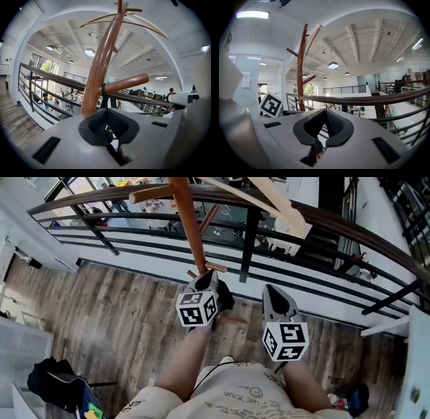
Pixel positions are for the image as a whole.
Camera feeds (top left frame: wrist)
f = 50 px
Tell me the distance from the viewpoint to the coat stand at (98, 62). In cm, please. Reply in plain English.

The coat stand at (98, 62) sits 9.7 centimeters from the camera.

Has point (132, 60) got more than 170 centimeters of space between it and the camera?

Yep

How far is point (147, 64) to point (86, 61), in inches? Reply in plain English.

The Euclidean distance from point (147, 64) to point (86, 61) measures 243.5 inches.

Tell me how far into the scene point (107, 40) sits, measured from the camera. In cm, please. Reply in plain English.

Relative to the camera, point (107, 40) sits at a depth of 9.6 centimeters.

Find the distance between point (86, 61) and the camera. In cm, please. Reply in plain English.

Point (86, 61) is at a depth of 529.8 centimeters.

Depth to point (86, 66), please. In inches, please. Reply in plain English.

The distance from the camera to point (86, 66) is 214.1 inches.

